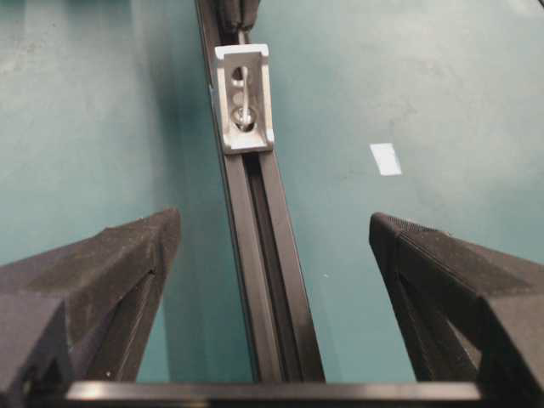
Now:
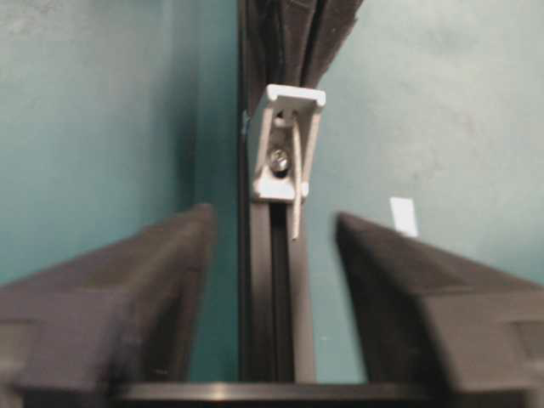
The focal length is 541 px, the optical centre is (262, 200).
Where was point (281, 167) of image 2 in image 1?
[247, 121]
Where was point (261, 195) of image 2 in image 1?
[232, 148]
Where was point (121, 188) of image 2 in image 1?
[117, 179]
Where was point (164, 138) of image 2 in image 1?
[150, 132]
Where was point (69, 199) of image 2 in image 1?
[73, 196]
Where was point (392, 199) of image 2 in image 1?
[372, 146]
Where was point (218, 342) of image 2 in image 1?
[225, 295]
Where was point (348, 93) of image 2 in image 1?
[315, 64]
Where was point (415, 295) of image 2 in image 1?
on the gripper
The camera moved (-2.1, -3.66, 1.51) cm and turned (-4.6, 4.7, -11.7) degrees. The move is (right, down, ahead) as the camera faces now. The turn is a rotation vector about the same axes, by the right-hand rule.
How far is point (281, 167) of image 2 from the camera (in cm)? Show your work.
Match in image 1: (247, 121)
Lens distortion: small
With the camera's turn undone = (247, 121) rotated by (4.6, -4.7, 11.7) degrees = (223, 70)
Disparity in y = 70 - 167 = -97 px
Pixels from centre = 70 - 200 = -130 px
Depth = (focal length · move down - pixels from centre · move ahead) / disparity = (541 · (-3.66) - (-130) · 1.51) / (-97) = (-1980.06 - (-196.3)) / (-97) = -1783.76 / (-97) = 18.4 cm
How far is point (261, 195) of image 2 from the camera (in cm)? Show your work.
Match in image 1: (232, 148)
Lens distortion: small
With the camera's turn undone = (232, 148) rotated by (4.6, -4.7, 11.7) degrees = (203, 94)
Disparity in y = 94 - 195 = -101 px
Pixels from centre = 94 - 200 = -106 px
Depth = (focal length · move down - pixels from centre · move ahead) / disparity = (541 · (-3.66) - (-106) · 1.51) / (-101) = (-1980.06 - (-160.06)) / (-101) = -1820 / (-101) = 18.0 cm
